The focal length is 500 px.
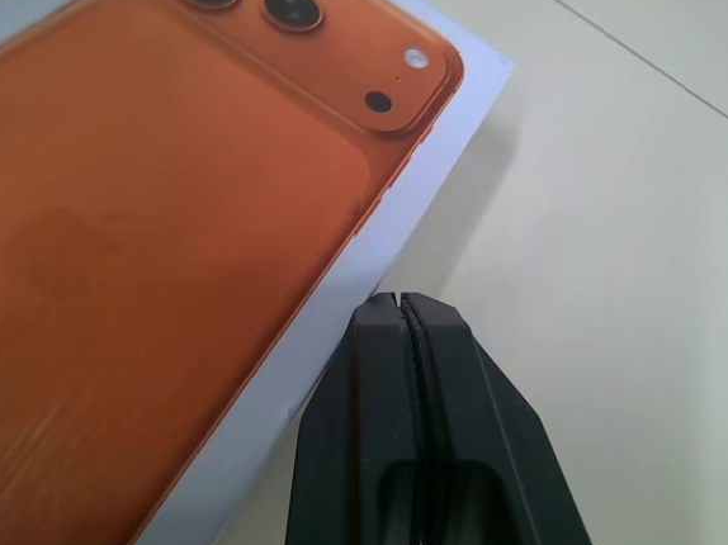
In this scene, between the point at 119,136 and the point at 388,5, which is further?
the point at 388,5

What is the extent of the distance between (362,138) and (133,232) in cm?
5.1

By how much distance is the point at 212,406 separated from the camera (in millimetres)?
79

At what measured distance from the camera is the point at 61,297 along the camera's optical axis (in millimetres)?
80

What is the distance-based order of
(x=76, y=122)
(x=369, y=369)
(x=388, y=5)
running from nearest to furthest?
(x=369, y=369) → (x=76, y=122) → (x=388, y=5)

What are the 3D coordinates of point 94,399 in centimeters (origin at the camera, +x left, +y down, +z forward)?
(4.2, 2.0, 7.6)

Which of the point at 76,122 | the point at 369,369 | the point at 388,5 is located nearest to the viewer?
the point at 369,369

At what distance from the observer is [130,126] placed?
0.314 feet

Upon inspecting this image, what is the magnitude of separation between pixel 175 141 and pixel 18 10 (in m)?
0.042

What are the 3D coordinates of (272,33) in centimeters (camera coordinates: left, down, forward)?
(2.1, -5.6, 11.6)

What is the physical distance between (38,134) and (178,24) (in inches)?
1.58

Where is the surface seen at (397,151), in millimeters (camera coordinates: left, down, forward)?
(-7, -27, 111)

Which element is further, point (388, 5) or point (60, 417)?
point (388, 5)

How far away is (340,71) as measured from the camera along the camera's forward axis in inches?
4.59

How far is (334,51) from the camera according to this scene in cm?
11.8

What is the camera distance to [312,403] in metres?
0.068

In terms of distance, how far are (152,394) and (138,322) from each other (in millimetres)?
12

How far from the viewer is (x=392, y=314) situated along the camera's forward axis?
85 mm

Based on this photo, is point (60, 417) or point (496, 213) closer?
point (60, 417)

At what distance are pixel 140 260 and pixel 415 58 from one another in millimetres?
82

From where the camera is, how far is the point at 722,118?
21.6 centimetres

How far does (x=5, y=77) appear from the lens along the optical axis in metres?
0.092

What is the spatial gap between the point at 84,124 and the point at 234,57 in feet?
0.117
